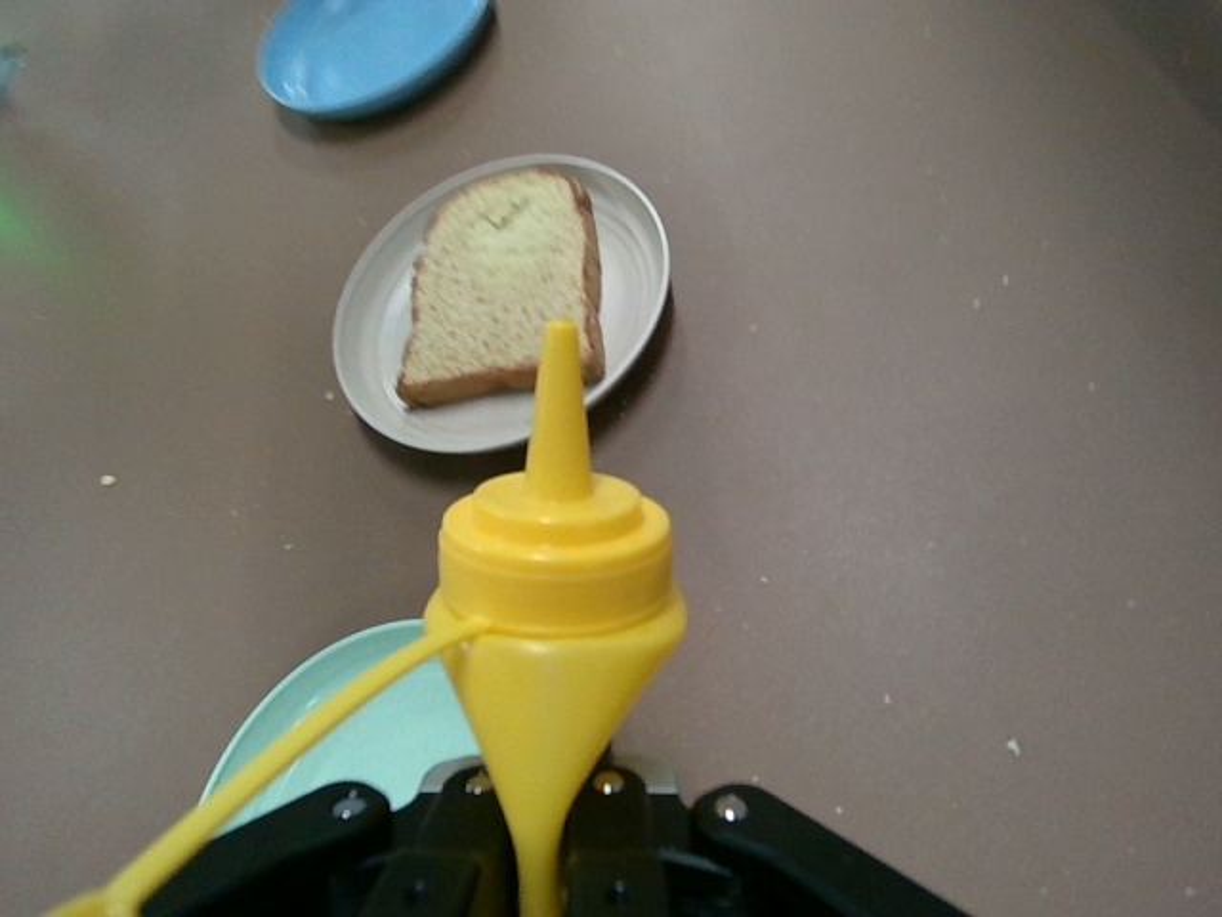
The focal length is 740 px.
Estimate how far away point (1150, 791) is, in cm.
25.6
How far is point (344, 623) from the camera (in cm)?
37.1
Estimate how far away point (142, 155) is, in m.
0.62
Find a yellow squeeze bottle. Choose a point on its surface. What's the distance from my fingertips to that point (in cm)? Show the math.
Where the fingertips would meet: pixel (567, 731), depth ≈ 16.4 cm
Yellow squeeze bottle: pixel (554, 554), depth ≈ 10.6 cm
Forward = object depth - fingertip depth = 10.6 - 16.4 = -5.8 cm
Right of the fingertips ≈ 0.2 cm
Down from the fingertips ≈ -4.6 cm
Distance = √(forward² + right² + down²) = √((-5.8)² + 0.2² + (-4.6)²) = 7.4 cm
